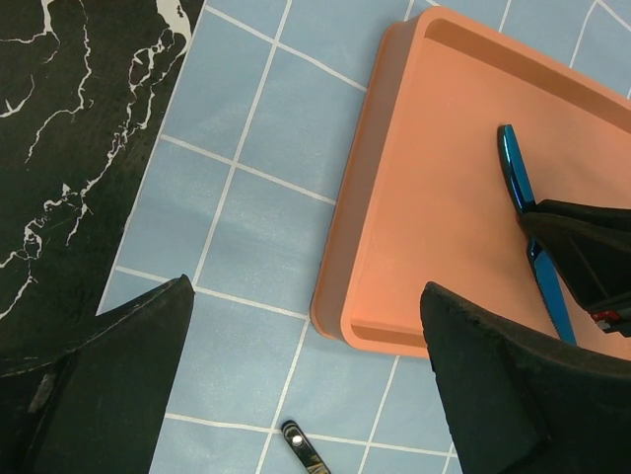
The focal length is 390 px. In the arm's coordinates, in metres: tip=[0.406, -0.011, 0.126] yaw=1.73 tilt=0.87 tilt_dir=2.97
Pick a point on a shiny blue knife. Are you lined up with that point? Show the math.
Shiny blue knife: at (514, 168)
Spot straight below the gripper: (246, 258)
Offset right in the picture ≈ 0.200 m
Offset up in the picture ≈ 0.064 m
Picture right, in the arm's axes = (cos(yaw), sin(yaw)) = (cos(1.73), sin(1.73)) = (-0.159, 0.987)
Picture up, in the arm's axes = (-sin(yaw), cos(yaw)) = (-0.987, -0.159)
Move = offset right × picture right + offset up × picture up = 0.200 × (-0.159, 0.987) + 0.064 × (-0.987, -0.159) = (-0.095, 0.187) m
Target = tip + move = (0.406, -0.011) + (-0.095, 0.187) = (0.311, 0.176) m
Length of the move = √((-0.095)² + 0.187²) = 0.210 m
Lined up (within 0.02 m)? 0.210 ≥ 0.02, so no
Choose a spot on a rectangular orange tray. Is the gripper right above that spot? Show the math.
Rectangular orange tray: at (426, 212)
Spot straight below the gripper: (246, 258)
Offset right in the picture ≈ 0.126 m
Offset up in the picture ≈ 0.030 m
Picture right, in the arm's axes = (cos(yaw), sin(yaw)) = (cos(1.73), sin(1.73)) = (-0.159, 0.987)
Picture up, in the arm's axes = (-sin(yaw), cos(yaw)) = (-0.987, -0.159)
Move = offset right × picture right + offset up × picture up = 0.126 × (-0.159, 0.987) + 0.030 × (-0.987, -0.159) = (-0.050, 0.120) m
Target = tip + move = (0.406, -0.011) + (-0.050, 0.120) = (0.356, 0.109) m
Length of the move = √((-0.050)² + 0.120²) = 0.130 m
Lined up (within 0.02 m)? 0.130 ≥ 0.02, so no
